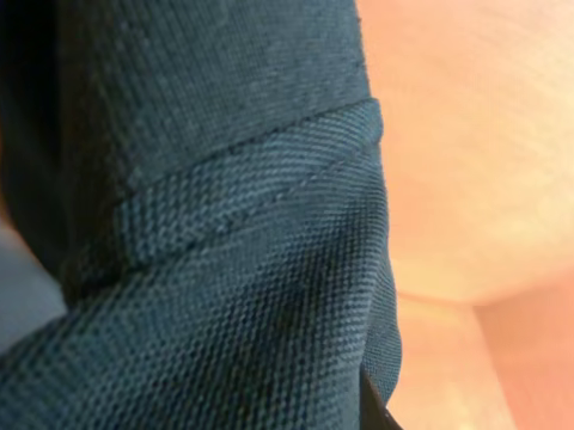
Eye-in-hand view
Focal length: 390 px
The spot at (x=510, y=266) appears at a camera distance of 79.0 cm.
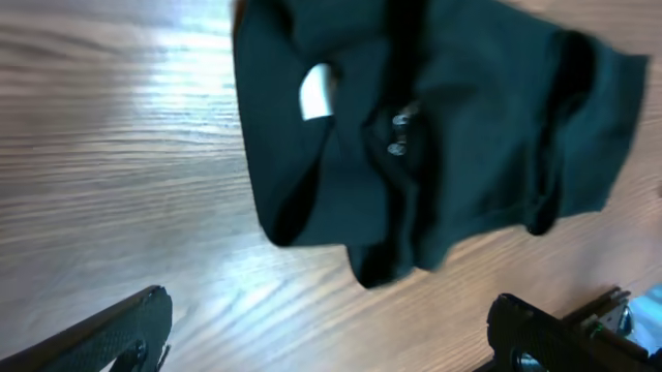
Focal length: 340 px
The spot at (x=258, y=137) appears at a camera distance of 19.8 cm.
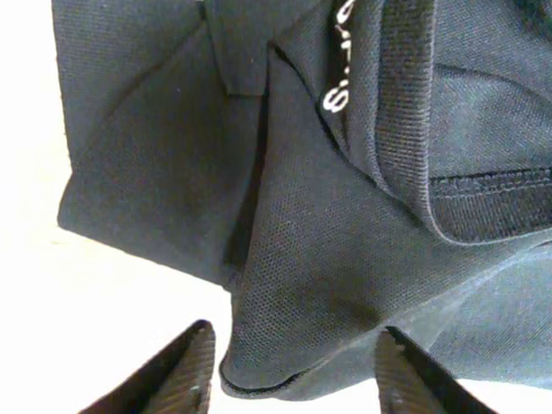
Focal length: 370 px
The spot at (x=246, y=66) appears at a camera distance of 11.8 cm.
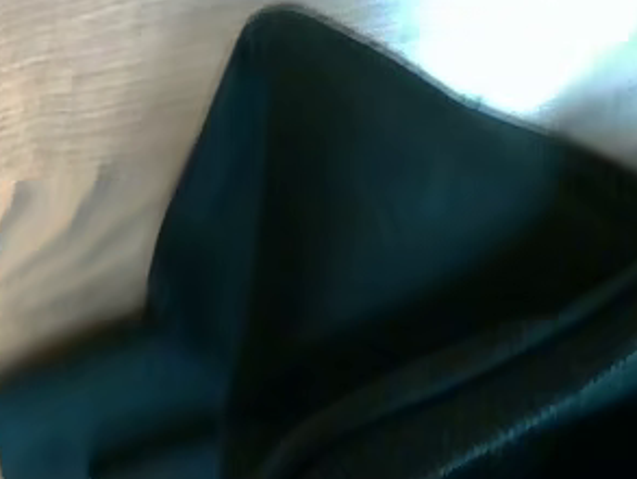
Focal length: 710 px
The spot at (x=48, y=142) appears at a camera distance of 22.5 cm.
